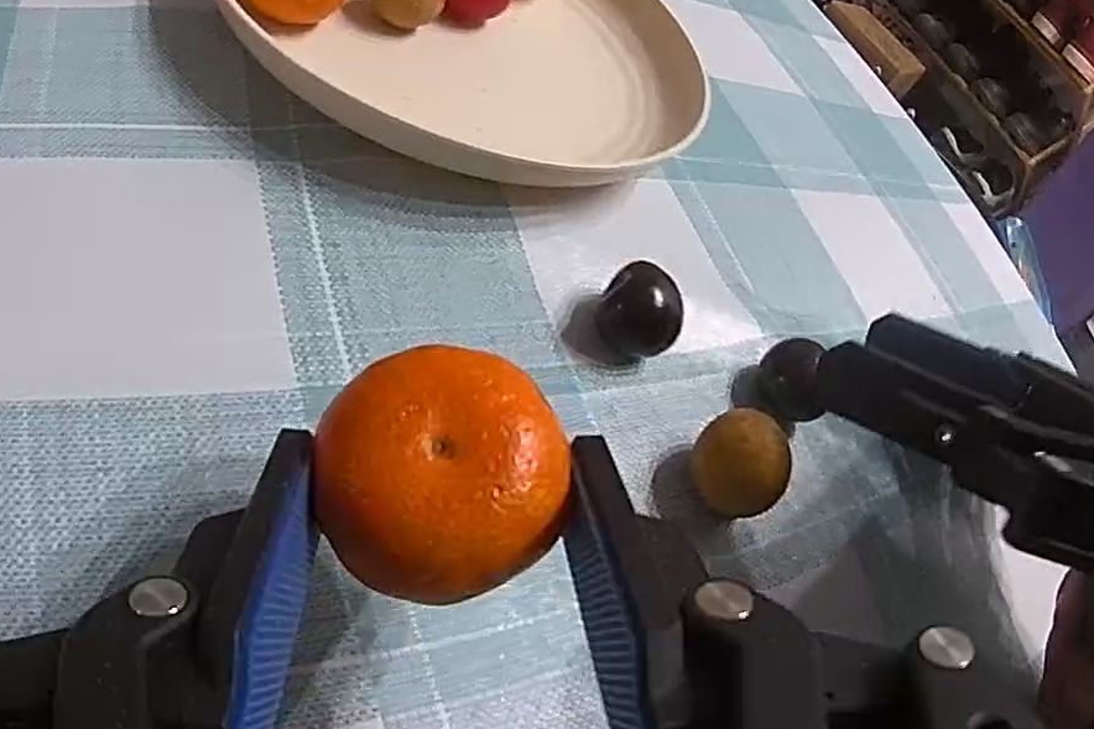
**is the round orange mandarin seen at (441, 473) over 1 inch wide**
Yes.

